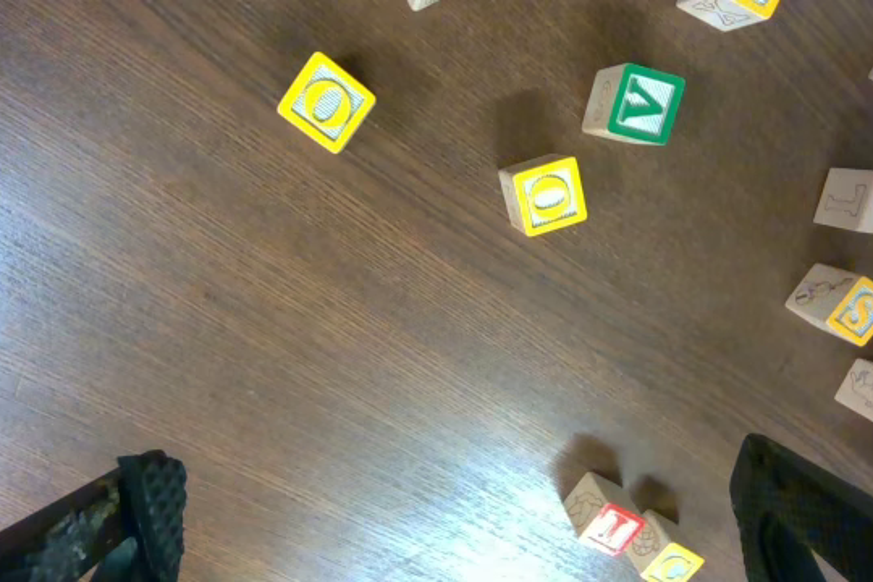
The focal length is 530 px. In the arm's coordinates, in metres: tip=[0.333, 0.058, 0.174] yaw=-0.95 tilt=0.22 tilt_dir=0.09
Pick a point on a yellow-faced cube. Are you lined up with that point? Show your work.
Yellow-faced cube: pixel (328, 102)
Where the gripper would land: (400, 263)
Error right in the picture: about -0.031 m
Error up in the picture: about 0.075 m
Picture right, in the arm's axes = (cos(yaw), sin(yaw)) = (cos(-0.95), sin(-0.95)) = (0.582, -0.813)
Picture up, in the arm's axes = (-sin(yaw), cos(yaw)) = (0.813, 0.582)
Move = error right * picture right + error up * picture up = -0.031 * (0.582, -0.813) + 0.075 * (0.813, 0.582) = (0.043, 0.069) m
Goal = tip + move = (0.333, 0.058) + (0.043, 0.069) = (0.376, 0.127) m
Length of the move = sqrt(0.043^2 + 0.069^2) = 0.081 m
Lined up (within 0.02 m)? 0.081 >= 0.02, so no
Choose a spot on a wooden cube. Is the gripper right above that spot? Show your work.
Wooden cube: pixel (838, 299)
Where the gripper would land: (400, 263)
Error right in the picture: about 0.230 m
Error up in the picture: about -0.017 m
Picture right, in the arm's axes = (cos(yaw), sin(yaw)) = (cos(-0.95), sin(-0.95)) = (0.582, -0.813)
Picture up, in the arm's axes = (-sin(yaw), cos(yaw)) = (0.813, 0.582)
Move = error right * picture right + error up * picture up = 0.230 * (0.582, -0.813) + (-0.017) * (0.813, 0.582) = (0.120, -0.197) m
Goal = tip + move = (0.333, 0.058) + (0.120, -0.197) = (0.453, -0.139) m
Length of the move = sqrt(0.120^2 + (-0.197)^2) = 0.231 m
Lined up (within 0.02 m)? 0.231 >= 0.02, so no
